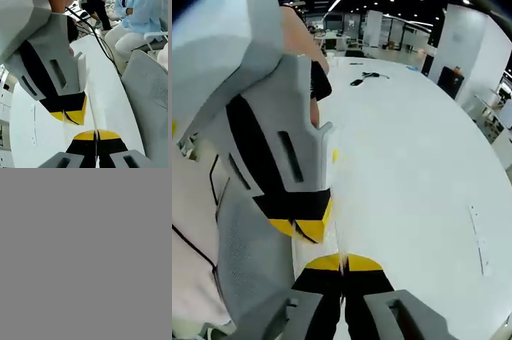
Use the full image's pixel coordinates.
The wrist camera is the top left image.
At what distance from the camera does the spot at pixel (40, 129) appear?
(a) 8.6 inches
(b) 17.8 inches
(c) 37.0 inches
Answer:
(b)
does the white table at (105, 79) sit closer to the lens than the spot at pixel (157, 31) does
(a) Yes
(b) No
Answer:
(a)
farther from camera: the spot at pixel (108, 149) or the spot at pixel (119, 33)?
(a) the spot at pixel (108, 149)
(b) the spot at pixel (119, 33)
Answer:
(b)
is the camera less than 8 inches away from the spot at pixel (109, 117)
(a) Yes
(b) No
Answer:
(b)
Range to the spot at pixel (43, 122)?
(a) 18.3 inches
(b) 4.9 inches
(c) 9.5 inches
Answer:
(a)
